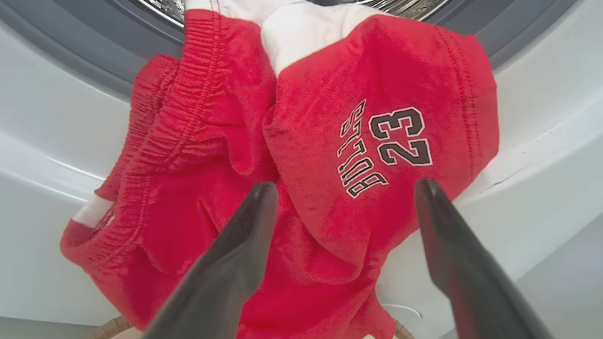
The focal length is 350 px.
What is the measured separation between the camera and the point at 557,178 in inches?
8.76

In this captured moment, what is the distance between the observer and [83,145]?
0.763 feet

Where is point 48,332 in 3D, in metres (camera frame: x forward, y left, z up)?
(0.396, 0.266, -0.173)

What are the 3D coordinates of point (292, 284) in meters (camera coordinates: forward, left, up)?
(0.224, 0.005, -0.073)

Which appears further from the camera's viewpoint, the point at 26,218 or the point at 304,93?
the point at 26,218

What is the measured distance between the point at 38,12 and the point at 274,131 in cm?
14.6

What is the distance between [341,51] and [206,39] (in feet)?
0.22

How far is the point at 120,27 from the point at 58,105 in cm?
5.9

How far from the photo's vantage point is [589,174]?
0.718 ft

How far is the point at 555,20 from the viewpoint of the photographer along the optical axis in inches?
6.44

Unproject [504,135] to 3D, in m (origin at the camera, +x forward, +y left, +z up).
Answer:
(0.211, -0.133, 0.022)

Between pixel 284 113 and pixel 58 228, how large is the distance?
0.668 ft

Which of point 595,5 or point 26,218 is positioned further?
point 26,218

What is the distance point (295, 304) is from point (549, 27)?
0.23 metres

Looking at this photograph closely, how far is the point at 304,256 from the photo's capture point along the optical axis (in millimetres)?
204

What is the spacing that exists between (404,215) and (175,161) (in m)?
0.13

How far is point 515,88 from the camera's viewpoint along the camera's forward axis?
0.630 feet

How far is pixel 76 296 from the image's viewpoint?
34.1cm

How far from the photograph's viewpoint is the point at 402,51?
158 mm

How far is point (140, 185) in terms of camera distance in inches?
7.61
